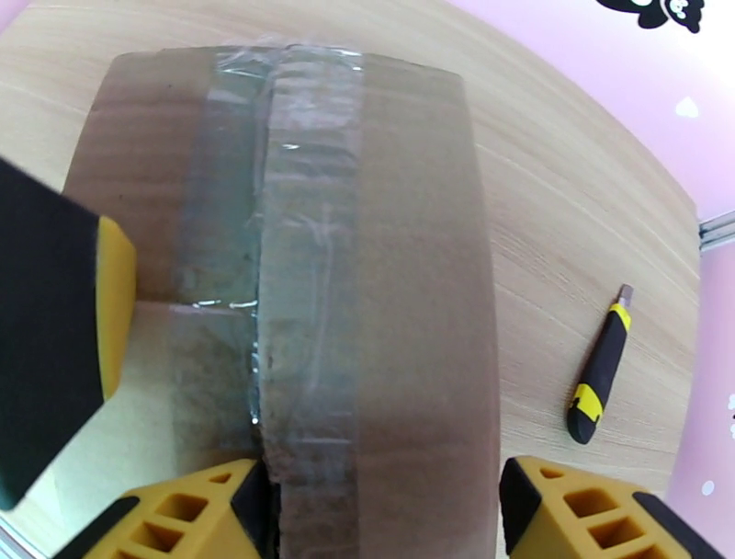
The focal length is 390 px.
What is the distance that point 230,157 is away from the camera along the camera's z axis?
95mm

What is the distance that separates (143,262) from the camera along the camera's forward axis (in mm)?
87

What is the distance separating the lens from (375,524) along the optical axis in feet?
0.280

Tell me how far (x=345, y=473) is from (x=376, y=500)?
11 millimetres

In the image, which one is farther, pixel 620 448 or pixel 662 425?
pixel 662 425

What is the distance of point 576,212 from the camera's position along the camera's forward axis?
34.9 centimetres

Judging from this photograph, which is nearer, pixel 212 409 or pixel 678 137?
pixel 212 409

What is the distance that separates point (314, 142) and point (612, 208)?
1.303 ft

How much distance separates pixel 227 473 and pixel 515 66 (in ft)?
1.520

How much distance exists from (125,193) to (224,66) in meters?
0.049

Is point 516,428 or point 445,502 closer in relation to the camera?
point 445,502

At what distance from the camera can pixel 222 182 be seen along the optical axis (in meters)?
0.094

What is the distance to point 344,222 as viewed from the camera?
9.8cm

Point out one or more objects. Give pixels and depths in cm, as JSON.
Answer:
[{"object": "express box", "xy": [404, 275], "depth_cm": 10.1}]

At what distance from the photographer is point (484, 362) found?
105mm

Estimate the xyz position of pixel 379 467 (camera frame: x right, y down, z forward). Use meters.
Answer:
(0.000, 0.044, 0.089)

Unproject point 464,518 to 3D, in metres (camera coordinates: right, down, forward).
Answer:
(0.024, 0.065, 0.093)

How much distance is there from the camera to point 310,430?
0.282 ft
